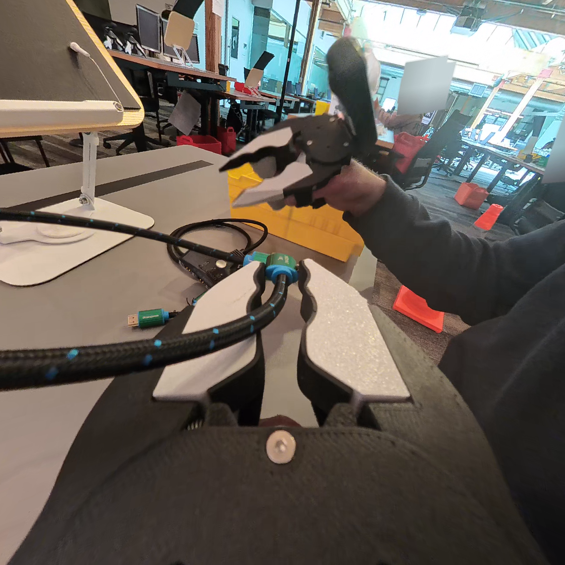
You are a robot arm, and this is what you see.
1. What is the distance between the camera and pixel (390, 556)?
3.7 centimeters.
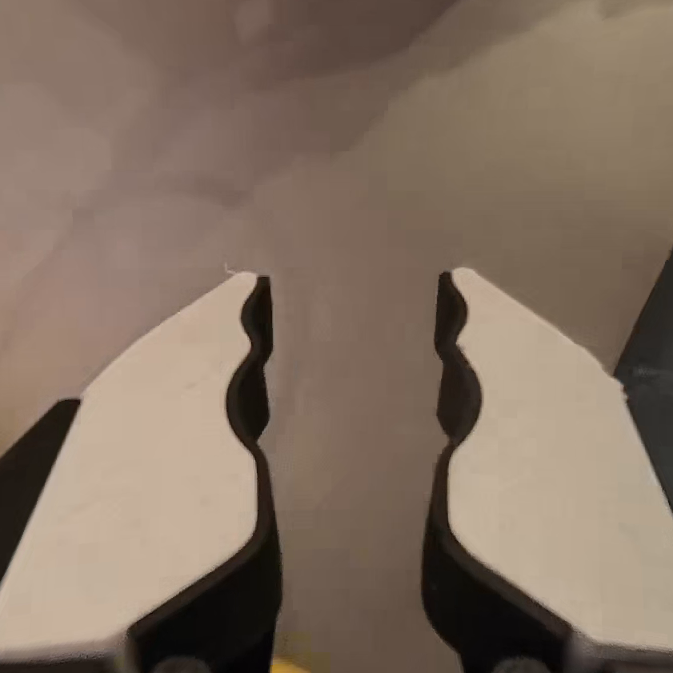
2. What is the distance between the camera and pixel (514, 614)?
6.5 centimeters.
